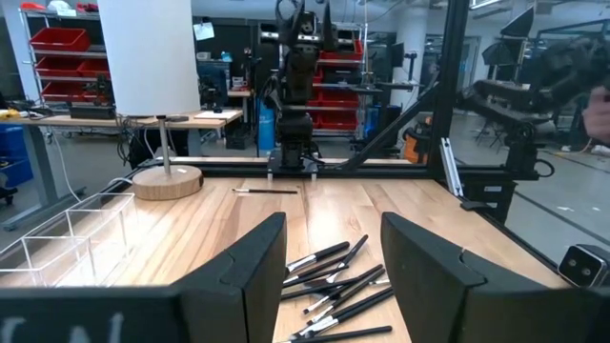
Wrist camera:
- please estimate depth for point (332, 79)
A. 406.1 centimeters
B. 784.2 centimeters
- A
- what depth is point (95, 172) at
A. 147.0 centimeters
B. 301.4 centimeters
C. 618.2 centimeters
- B
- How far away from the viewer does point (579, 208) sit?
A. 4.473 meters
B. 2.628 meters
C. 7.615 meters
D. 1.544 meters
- B
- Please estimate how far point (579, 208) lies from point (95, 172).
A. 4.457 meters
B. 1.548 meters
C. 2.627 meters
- A
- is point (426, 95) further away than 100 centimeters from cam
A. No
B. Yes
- A
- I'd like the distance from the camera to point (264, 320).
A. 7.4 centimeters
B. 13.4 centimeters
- A
